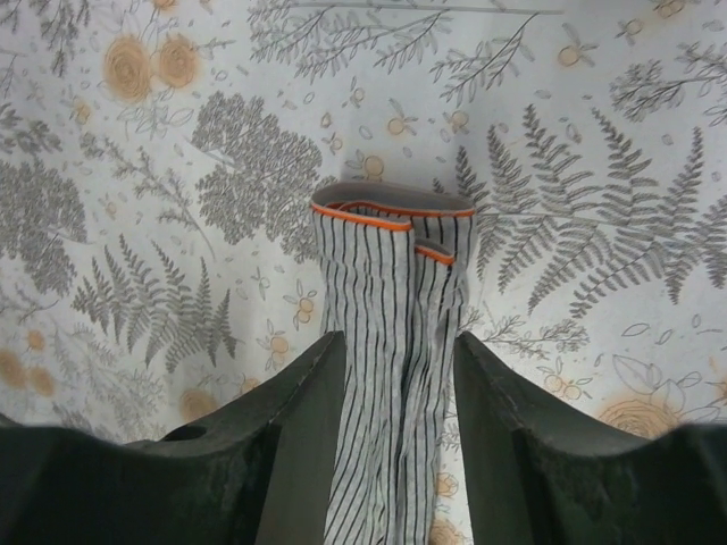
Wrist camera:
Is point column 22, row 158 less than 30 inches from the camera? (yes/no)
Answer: yes
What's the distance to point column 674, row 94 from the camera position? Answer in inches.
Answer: 7.8
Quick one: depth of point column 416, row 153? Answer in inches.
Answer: 10.0
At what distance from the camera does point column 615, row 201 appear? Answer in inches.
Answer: 8.6
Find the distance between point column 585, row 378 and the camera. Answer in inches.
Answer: 9.6
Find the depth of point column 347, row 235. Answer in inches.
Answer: 9.9
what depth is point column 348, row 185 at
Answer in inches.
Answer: 10.6
